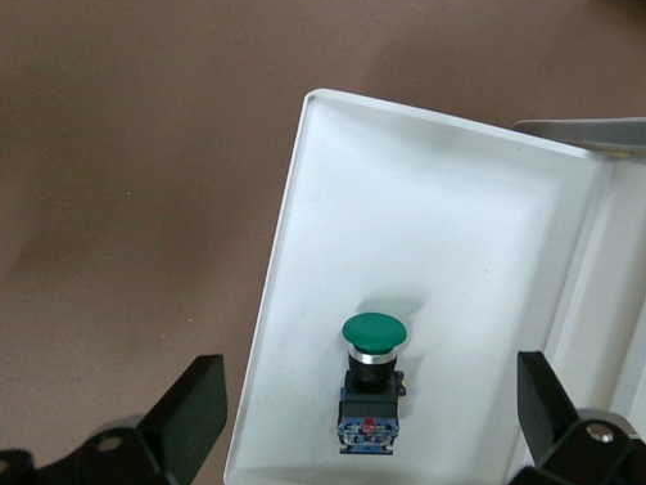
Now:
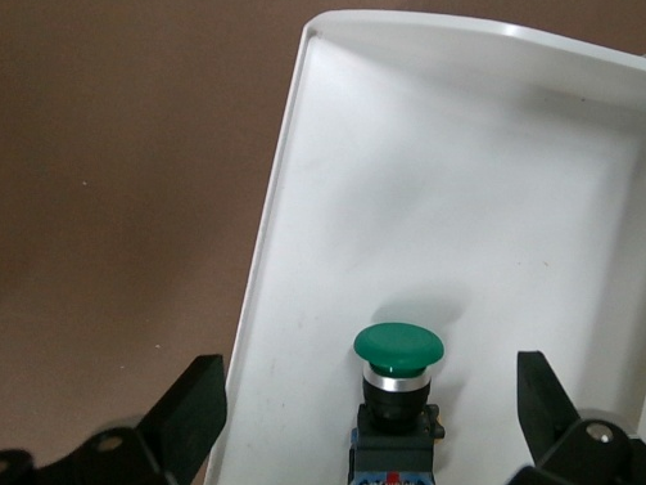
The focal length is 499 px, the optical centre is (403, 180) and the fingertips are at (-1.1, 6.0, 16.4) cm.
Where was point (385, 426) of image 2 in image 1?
[364, 387]
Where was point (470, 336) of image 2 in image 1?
[428, 322]
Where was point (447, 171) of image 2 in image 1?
[414, 203]
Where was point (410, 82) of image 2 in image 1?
[386, 136]
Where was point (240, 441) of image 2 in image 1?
[260, 395]
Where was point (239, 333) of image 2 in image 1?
[259, 320]
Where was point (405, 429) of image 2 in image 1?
[378, 389]
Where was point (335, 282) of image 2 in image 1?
[329, 283]
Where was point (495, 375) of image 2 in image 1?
[446, 351]
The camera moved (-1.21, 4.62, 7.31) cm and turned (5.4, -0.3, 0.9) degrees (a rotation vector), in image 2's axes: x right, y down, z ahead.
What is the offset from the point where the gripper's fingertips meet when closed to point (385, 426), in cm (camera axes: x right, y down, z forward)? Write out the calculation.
Same point in image 1: (364, 387)
Lens distortion: small
Corrected for the turn = (364, 387) rotated by (-5.4, 0.3, -0.9) degrees = (369, 445)
Disparity in y = 445 - 426 = 19 px
Pixels from centre = 445 - 180 = 265 px
Depth = (focal length * move down - pixels from centre * move ahead) / disparity = (499 * 4.62 - 265 * 7.31) / 19 = (2305.38 - 1937.15) / 19 = 368.23 / 19 = 19.4 cm
Right of the camera = (x - centre x) * depth / focal length = (385 - 403) * 19.4 / 499 = -0.7 cm
Down from the camera = (y - centre y) * depth / focal length = (426 - 180) * 19.4 / 499 = 9.6 cm
Offset = (right, down, depth) - fingertips = (-0.7, 9.6, 19.4) - (-1.1, 6.0, 16.4) = (0.4, 3.6, 3.0) cm
Would closing now pinch that exact spot? no
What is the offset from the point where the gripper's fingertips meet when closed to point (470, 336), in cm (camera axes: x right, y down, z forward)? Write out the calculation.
Same point in image 1: (428, 322)
Lens distortion: small
Corrected for the turn = (428, 322) rotated by (-5.4, 0.3, -0.9) degrees = (434, 374)
Disparity in y = 374 - 336 = 38 px
Pixels from centre = 374 - 180 = 194 px
Depth = (focal length * move down - pixels from centre * move ahead) / disparity = (499 * 4.62 - 194 * 7.31) / 38 = (2305.38 - 1418.14) / 38 = 887.24 / 38 = 23.3 cm
Right of the camera = (x - centre x) * depth / focal length = (470 - 403) * 23.3 / 499 = 3.1 cm
Down from the camera = (y - centre y) * depth / focal length = (336 - 180) * 23.3 / 499 = 7.3 cm
Offset = (right, down, depth) - fingertips = (3.1, 7.3, 23.3) - (-1.1, 6.0, 16.4) = (4.2, 1.3, 6.9) cm
Would closing now pinch that exact spot? no
